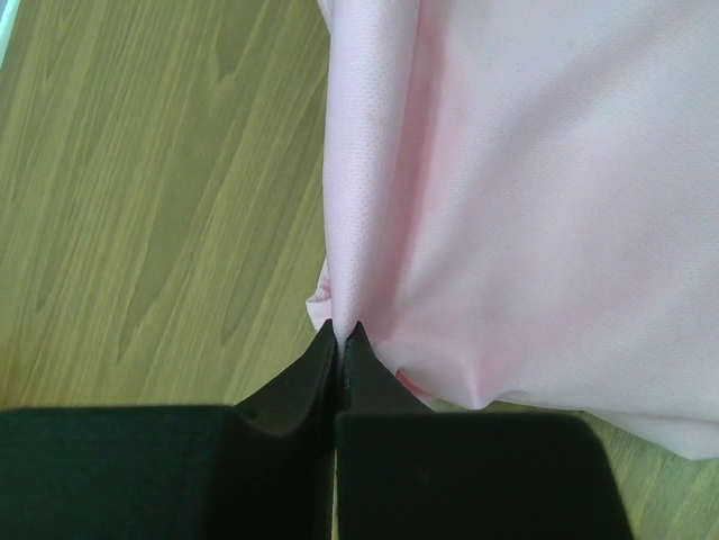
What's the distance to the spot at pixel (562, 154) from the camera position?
The depth is 0.158 metres.
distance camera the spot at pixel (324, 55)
0.234 metres, roughly.
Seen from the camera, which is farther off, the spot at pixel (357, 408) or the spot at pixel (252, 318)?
The spot at pixel (252, 318) is more distant.
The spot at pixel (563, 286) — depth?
The camera is 0.154 metres from the spot at pixel (563, 286).
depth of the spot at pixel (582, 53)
0.155 metres.
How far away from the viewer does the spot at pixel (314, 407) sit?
About 0.078 metres.
